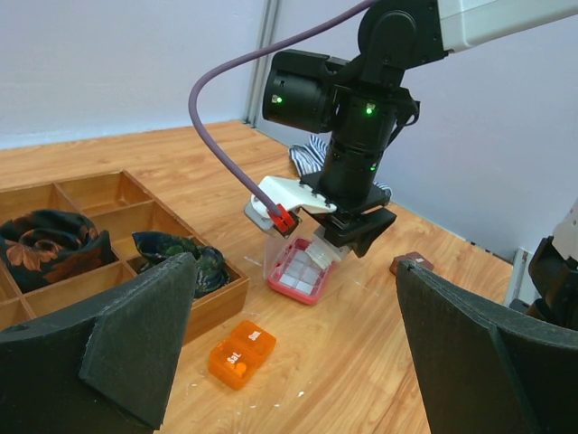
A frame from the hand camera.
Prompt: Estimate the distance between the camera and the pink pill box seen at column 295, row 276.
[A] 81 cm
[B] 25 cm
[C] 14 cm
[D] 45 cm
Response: D

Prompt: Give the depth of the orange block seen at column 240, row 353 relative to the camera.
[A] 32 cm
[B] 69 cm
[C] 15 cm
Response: A

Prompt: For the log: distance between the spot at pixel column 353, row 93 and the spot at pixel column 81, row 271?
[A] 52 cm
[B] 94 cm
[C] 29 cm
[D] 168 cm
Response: C

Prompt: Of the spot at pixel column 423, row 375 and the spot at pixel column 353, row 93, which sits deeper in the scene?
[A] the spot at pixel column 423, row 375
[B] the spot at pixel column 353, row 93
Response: B

